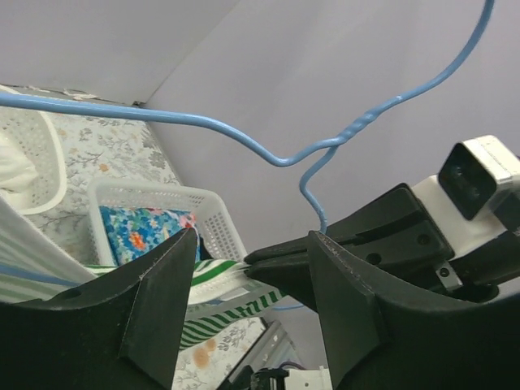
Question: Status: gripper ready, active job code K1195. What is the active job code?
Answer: Job code K1195

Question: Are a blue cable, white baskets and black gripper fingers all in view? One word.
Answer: Yes

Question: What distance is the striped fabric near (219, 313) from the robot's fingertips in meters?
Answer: 0.102 meters

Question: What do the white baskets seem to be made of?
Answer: They seem to be made of plastic.

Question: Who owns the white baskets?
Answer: I can't tell from the photo who owns them.

